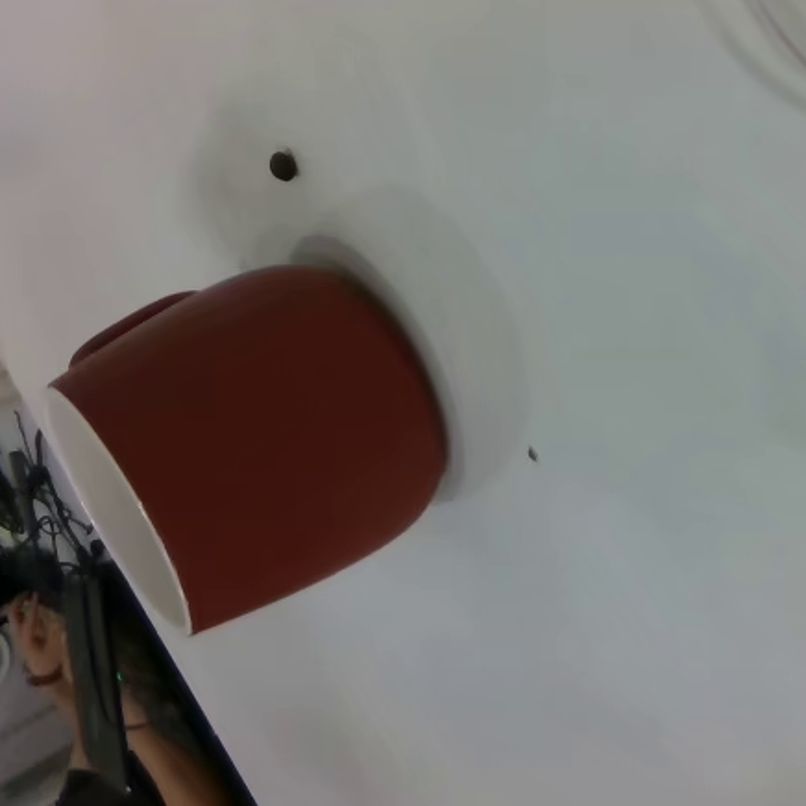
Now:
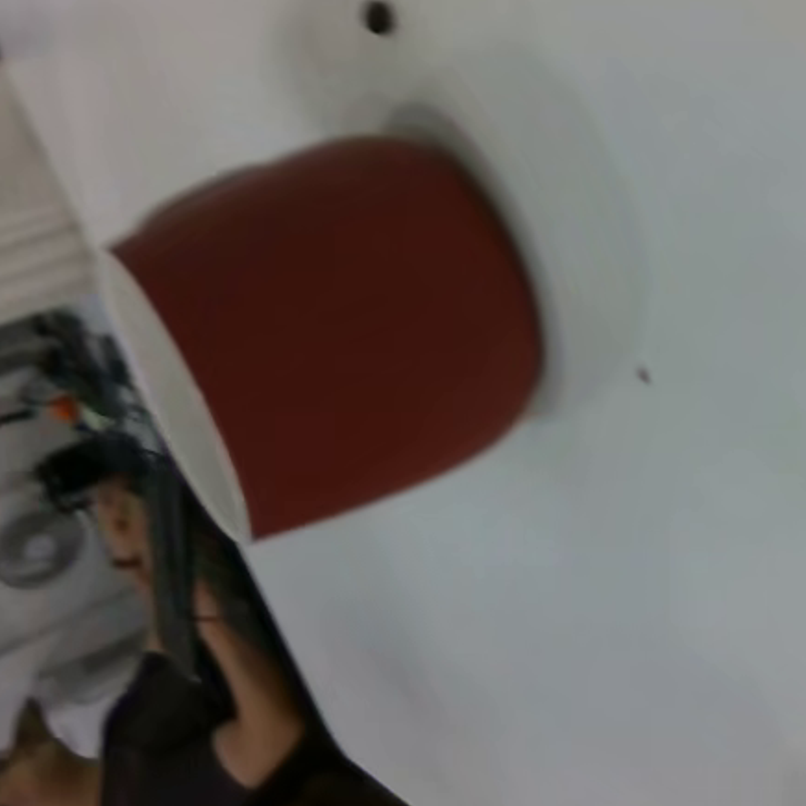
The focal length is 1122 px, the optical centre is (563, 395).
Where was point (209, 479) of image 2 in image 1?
[150, 582]
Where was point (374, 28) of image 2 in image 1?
[282, 176]
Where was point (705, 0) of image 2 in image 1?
[550, 159]
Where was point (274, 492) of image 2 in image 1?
[212, 588]
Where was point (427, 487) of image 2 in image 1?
[351, 572]
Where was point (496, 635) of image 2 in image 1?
[425, 706]
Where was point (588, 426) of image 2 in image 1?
[491, 505]
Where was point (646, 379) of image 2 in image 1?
[535, 459]
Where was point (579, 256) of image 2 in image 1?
[470, 360]
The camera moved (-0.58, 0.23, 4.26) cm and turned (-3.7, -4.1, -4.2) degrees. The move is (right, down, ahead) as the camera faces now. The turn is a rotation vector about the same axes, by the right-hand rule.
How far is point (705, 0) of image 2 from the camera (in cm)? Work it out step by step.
Match in image 1: (550, 159)
Lens distortion: small
Corrected for the turn = (550, 159) rotated by (3.7, 4.1, 4.2) degrees = (651, 84)
Parallax in y = 84 − 0 = 84 px
Pixels from centre = 84 − 395 = -311 px
Depth = (focal length × move down − pixels from centre × move ahead) / parallax = (1122 × 0.23 − (-311) × 4.26) / 84 = (258.06 − (-1324.86)) / 84 = 1582.92 / 84 = 18.8 cm
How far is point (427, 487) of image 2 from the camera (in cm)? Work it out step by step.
Match in image 1: (351, 572)
Lens distortion: small
Corrected for the turn = (351, 572) rotated by (3.7, 4.1, 4.2) degrees = (425, 484)
Parallax in y = 484 − 487 = -3 px, too small to triangulate
Estimated depth ≈ 43.5 cm
